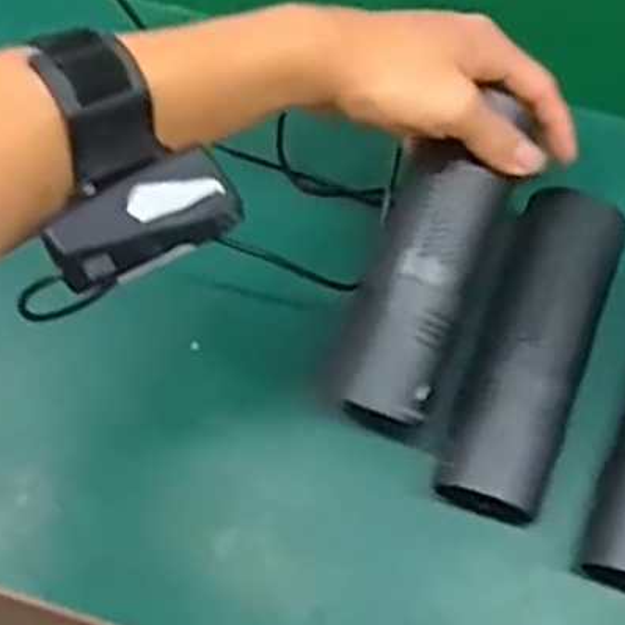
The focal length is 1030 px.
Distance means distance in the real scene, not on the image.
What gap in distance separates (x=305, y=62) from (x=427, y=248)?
0.109 m

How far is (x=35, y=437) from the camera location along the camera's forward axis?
58.5cm

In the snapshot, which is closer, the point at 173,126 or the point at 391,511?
the point at 173,126

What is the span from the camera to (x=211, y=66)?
420 mm

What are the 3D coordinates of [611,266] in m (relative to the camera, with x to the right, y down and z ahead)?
(0.155, -0.025, 0.529)

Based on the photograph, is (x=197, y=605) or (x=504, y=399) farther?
(x=197, y=605)

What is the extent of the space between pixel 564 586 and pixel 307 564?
0.442 ft

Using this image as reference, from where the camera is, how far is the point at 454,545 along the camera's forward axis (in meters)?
0.511

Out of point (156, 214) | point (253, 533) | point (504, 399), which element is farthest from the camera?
point (253, 533)

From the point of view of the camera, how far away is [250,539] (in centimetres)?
55.5

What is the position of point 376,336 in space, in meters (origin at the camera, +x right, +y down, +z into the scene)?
(0.030, 0.012, 0.489)

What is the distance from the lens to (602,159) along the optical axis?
559 millimetres

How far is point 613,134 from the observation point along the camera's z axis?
1.865 feet

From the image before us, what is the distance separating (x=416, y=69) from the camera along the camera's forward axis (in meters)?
0.438

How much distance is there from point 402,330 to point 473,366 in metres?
0.047

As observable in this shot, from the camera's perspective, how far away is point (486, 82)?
0.481 meters

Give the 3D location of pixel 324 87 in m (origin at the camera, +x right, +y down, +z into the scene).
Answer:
(0.005, -0.093, 0.437)

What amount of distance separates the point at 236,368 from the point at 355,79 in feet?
0.630

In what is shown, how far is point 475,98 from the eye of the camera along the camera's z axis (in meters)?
0.451

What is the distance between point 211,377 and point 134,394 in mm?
46

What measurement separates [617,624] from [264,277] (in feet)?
0.830

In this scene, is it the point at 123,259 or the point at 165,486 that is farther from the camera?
the point at 165,486

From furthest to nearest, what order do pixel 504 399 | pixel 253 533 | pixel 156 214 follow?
1. pixel 253 533
2. pixel 504 399
3. pixel 156 214
